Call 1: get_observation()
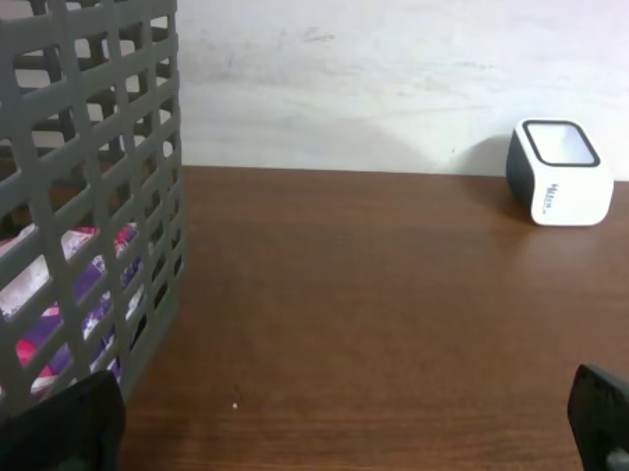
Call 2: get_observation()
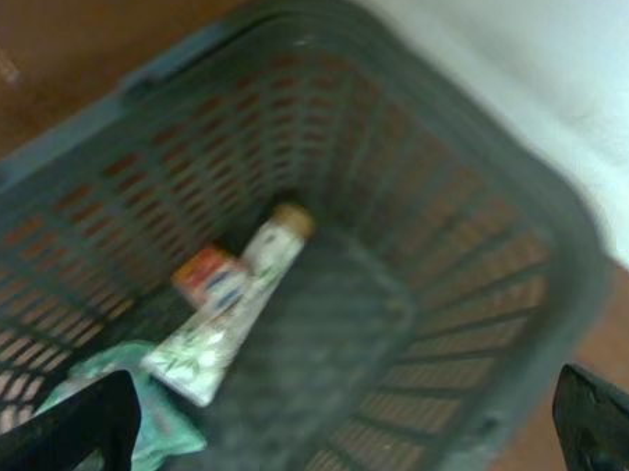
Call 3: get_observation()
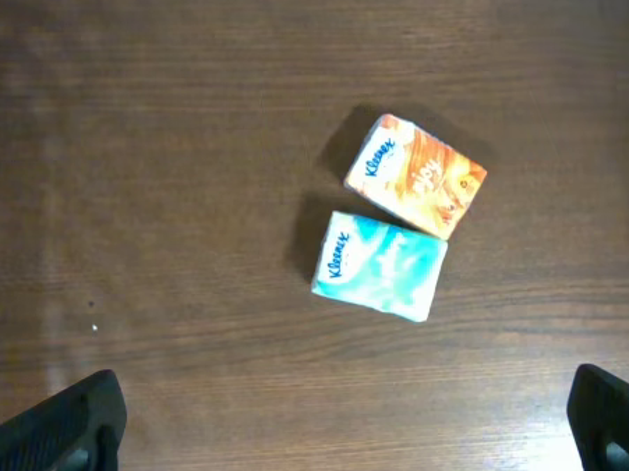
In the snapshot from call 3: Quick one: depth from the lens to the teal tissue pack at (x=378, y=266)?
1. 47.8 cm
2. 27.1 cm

2

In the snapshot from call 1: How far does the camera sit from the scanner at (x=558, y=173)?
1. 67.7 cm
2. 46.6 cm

2

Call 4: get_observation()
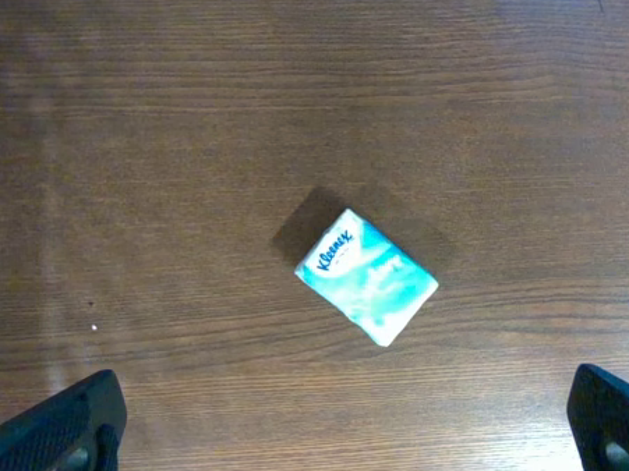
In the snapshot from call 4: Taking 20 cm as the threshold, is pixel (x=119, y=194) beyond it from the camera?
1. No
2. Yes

2

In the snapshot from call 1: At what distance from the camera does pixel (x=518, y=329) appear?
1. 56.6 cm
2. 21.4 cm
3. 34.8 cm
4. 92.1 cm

3

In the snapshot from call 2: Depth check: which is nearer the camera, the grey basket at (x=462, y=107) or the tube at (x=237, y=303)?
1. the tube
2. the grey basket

2

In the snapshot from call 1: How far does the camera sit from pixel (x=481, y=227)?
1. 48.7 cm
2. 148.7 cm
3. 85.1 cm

1

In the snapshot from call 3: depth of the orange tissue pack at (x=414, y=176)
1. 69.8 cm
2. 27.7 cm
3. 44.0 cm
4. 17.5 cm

2

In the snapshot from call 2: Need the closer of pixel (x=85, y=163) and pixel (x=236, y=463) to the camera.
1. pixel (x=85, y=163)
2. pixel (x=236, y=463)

1

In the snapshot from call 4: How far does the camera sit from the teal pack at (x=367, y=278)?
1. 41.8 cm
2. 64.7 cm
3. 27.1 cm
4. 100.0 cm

3

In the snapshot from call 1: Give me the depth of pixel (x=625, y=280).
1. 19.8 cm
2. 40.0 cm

2

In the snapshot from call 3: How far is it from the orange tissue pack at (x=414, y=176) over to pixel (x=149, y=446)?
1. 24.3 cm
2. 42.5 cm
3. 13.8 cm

1

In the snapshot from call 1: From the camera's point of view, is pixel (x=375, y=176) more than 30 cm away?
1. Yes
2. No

1

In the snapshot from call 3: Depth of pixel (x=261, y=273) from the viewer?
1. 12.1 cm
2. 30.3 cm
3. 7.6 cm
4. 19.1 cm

2

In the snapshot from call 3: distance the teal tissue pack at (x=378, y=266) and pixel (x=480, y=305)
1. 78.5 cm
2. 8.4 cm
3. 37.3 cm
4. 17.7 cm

2

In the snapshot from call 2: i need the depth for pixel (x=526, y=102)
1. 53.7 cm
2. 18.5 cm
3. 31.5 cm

1

